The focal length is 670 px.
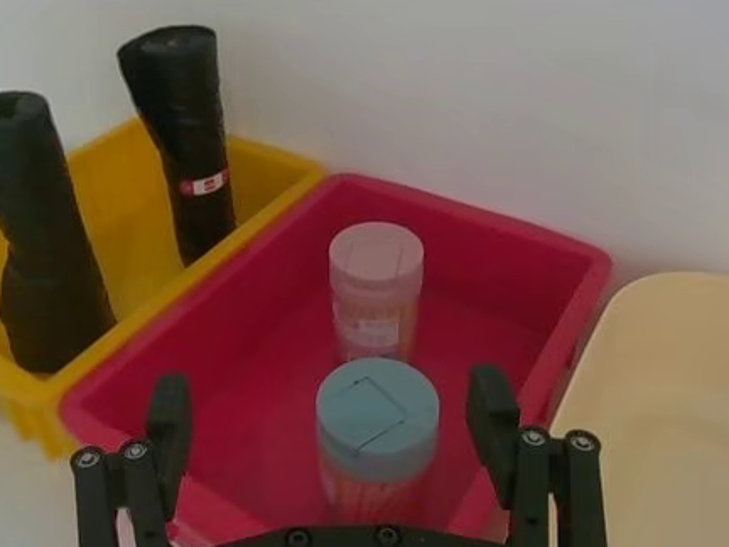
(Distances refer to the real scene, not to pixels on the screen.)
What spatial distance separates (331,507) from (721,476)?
0.19m

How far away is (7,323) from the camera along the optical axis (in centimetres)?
35.6

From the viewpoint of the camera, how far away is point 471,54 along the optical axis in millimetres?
357

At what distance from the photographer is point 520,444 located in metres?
0.15

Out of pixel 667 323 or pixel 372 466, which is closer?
pixel 372 466

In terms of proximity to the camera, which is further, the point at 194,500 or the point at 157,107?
the point at 157,107

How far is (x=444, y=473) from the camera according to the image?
0.33 meters

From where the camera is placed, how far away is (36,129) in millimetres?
298

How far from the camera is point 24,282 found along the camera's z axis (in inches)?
13.37

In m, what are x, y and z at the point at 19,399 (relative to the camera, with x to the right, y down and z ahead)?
(-0.153, 0.056, 0.284)

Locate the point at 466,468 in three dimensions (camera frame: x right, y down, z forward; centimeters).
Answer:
(4.8, 9.3, 32.7)

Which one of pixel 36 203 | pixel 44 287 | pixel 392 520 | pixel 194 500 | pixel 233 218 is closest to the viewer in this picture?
pixel 194 500

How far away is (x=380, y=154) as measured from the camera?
16.56 inches

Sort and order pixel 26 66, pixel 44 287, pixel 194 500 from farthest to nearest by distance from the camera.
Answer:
1. pixel 26 66
2. pixel 44 287
3. pixel 194 500

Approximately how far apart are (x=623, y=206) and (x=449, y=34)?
0.427 ft

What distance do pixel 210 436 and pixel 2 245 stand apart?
0.601 feet

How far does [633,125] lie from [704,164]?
3.7 centimetres

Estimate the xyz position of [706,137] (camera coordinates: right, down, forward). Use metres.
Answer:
(0.161, -0.065, 0.325)

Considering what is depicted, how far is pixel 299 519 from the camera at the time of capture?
31.8cm

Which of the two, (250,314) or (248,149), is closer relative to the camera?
(250,314)

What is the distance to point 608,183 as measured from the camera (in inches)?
14.16

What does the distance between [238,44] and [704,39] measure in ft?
0.89

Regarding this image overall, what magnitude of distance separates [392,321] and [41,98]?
0.21m
